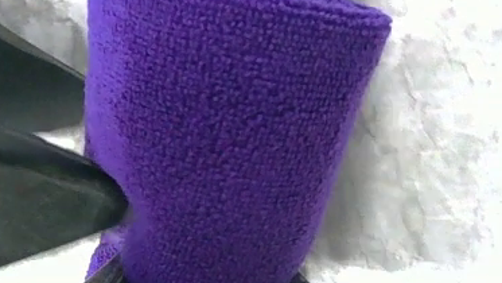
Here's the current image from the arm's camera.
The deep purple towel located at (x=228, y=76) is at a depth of 0.088m.
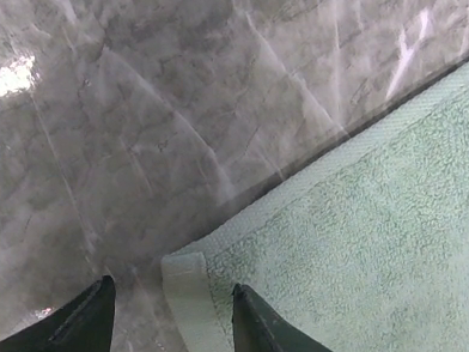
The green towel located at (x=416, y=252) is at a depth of 0.174m.
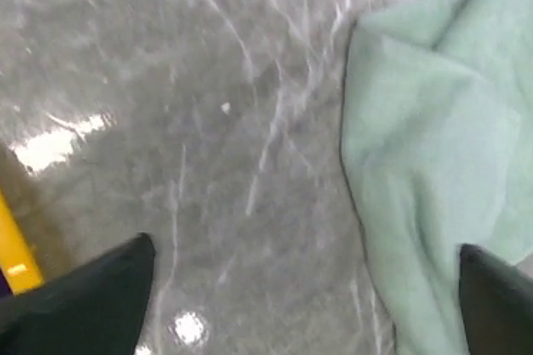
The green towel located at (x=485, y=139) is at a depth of 0.406m.
